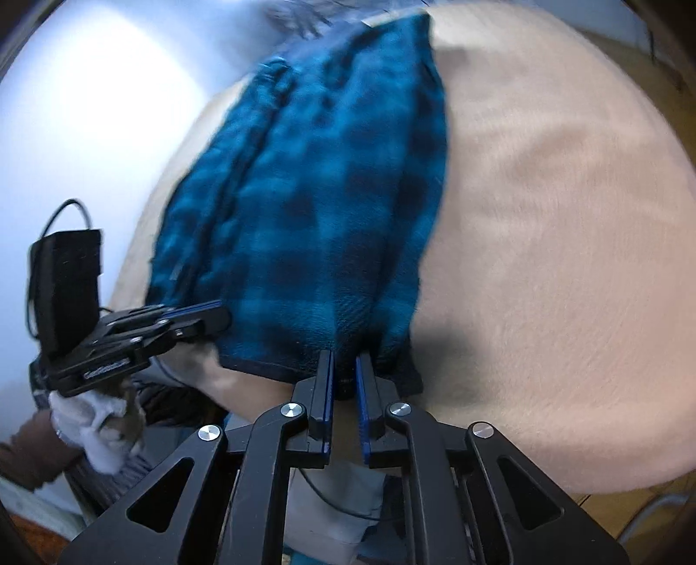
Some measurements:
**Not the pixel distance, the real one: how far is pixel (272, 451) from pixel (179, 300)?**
21.7 centimetres.

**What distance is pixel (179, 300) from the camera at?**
22.9 centimetres.

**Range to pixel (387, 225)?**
15.7 centimetres.

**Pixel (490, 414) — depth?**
11.1 centimetres.

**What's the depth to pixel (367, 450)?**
7.2 centimetres.

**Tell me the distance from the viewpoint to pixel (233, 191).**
25.9 centimetres.

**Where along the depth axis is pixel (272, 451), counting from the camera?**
6.3 centimetres.

